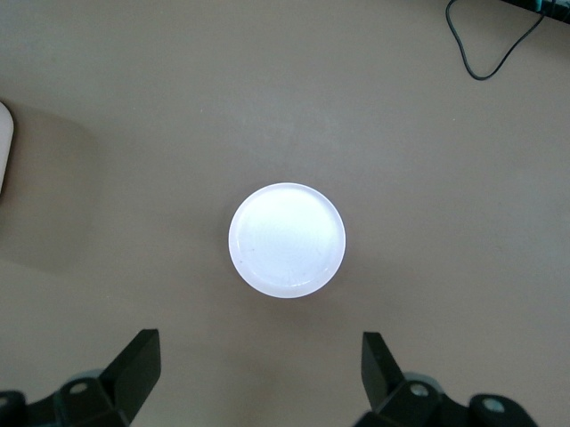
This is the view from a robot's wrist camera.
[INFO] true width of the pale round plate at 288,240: 18.6cm
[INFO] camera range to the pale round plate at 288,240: 56.2cm
